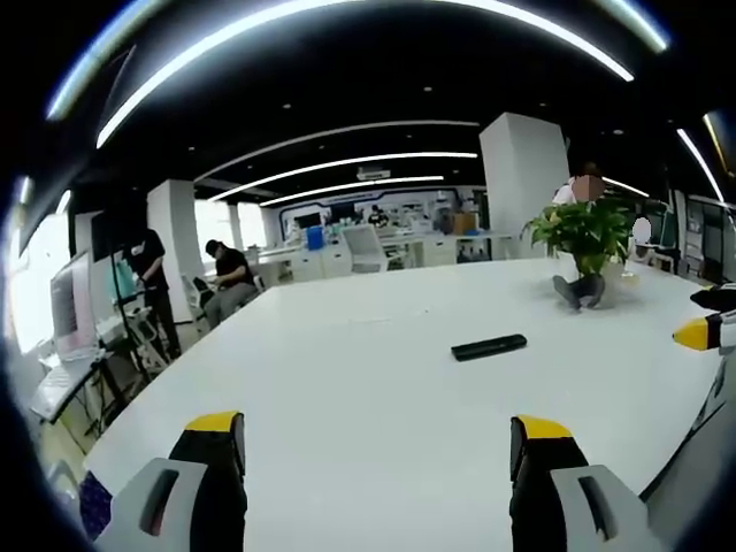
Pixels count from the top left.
Find the depth of the spot at pixel (188, 277). [feet]
Answer:
7.7 ft.
How much larger is the depth of the spot at pixel (281, 240) than that of the spot at pixel (498, 322)? [feet]
Answer:
13.7 ft.
Please tell me the depth of the spot at pixel (313, 475) as seen from the camera. [feet]
Answer:
0.7 ft.
Guess how far the spot at pixel (361, 447) is from the lens. [feet]
Answer:
0.8 ft.
